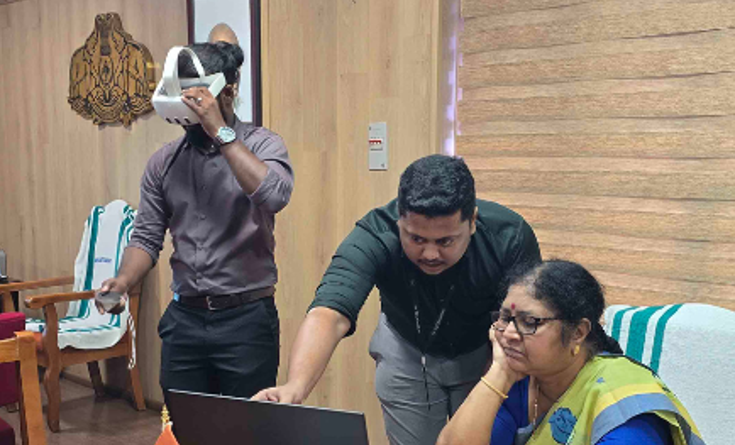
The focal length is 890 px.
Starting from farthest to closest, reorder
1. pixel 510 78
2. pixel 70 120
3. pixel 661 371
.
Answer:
pixel 70 120, pixel 510 78, pixel 661 371

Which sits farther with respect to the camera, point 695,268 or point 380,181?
point 380,181

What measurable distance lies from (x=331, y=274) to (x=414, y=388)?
0.40m

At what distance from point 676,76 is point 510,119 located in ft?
2.01

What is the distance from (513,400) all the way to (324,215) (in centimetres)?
191

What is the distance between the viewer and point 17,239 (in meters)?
5.71

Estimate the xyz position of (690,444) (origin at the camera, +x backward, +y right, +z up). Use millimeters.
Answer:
(-1586, 557, -386)

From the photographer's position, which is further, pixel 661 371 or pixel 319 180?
pixel 319 180

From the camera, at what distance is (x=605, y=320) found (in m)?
2.34

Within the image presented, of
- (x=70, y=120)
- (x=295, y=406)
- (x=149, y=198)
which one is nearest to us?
(x=295, y=406)

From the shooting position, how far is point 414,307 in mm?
2224

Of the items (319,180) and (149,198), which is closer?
(149,198)

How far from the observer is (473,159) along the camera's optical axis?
3.42 meters

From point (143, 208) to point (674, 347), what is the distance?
156 cm

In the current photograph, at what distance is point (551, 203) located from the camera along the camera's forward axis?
3191 millimetres

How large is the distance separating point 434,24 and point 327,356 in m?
1.74

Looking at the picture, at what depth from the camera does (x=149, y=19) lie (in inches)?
183

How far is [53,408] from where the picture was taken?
14.3ft

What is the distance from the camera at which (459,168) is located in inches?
76.0

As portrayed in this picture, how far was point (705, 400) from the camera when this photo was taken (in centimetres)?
213

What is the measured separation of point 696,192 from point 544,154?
0.56 metres

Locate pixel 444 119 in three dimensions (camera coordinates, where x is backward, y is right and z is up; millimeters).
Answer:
(-3447, 285, 385)

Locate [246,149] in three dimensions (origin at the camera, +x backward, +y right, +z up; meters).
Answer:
(-2.46, -0.33, 0.20)
